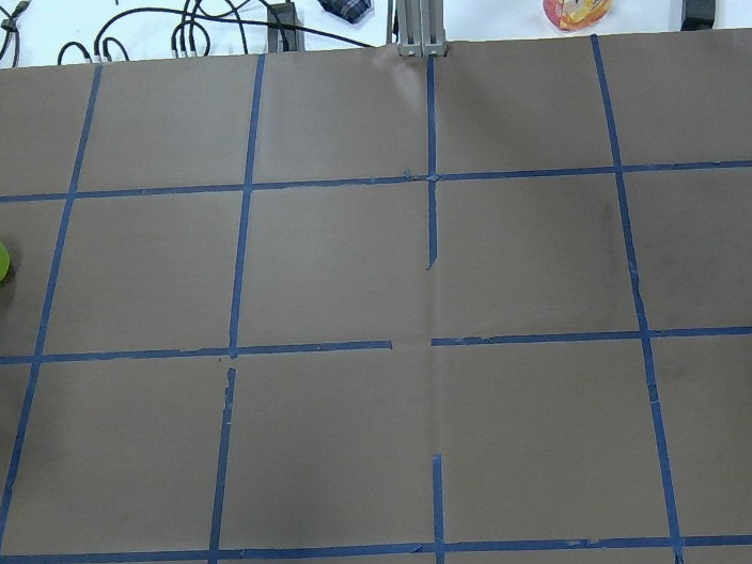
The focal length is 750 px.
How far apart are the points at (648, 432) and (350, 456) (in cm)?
33.1
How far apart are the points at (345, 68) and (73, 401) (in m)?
0.587
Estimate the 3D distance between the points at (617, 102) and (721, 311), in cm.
33.5
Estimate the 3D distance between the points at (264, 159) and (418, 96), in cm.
23.1
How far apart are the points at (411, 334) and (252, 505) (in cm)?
26.7
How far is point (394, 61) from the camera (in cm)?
106.5
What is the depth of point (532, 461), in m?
0.821
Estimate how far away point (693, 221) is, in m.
0.938
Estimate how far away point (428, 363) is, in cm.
87.0
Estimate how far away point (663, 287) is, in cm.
90.0
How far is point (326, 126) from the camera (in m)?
1.033
